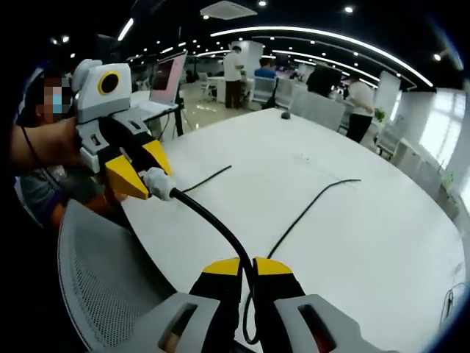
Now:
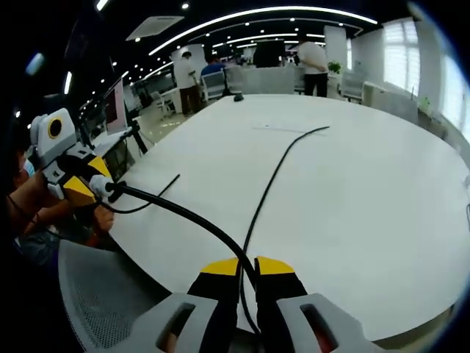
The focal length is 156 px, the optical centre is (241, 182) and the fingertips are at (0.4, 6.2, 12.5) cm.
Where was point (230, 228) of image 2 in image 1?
[252, 249]
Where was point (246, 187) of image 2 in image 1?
[276, 215]
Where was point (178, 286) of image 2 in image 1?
[184, 281]
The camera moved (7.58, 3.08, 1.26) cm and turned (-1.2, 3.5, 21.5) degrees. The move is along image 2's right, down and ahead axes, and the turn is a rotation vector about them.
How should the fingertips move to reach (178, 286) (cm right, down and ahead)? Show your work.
Same point in image 1: (184, 281)
Lens distortion: too large to triangulate
Estimated depth ≈ 21.1 cm
Right of the camera ≈ -11.0 cm
Down from the camera ≈ 18.1 cm
Offset = (right, down, depth) − fingertips = (-11.0, 18.1, 21.1) − (0.4, 6.2, 12.5) = (-11.4, 11.9, 8.6) cm
Would the fingertips close on that exact spot? no
